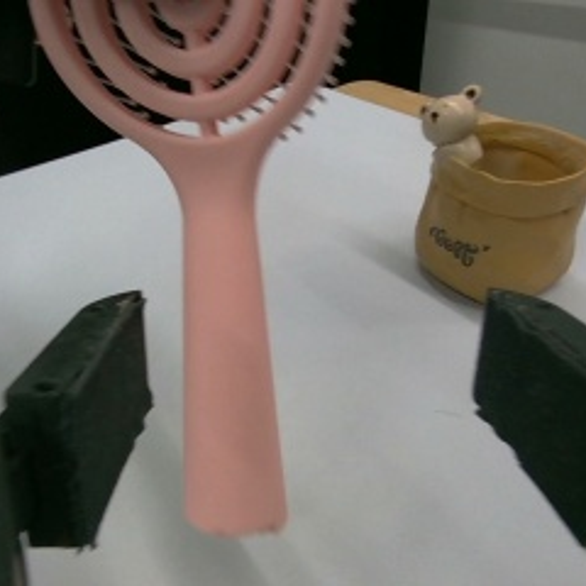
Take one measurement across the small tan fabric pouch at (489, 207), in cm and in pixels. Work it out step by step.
Actual size ≈ 10.0 cm
Endpoints: (464, 294), (514, 123)
Size in pixels = √((514 − 464)² + (294 − 123)²) = 178 px
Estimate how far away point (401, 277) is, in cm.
32.0
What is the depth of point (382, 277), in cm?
32.2
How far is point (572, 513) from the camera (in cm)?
7.8
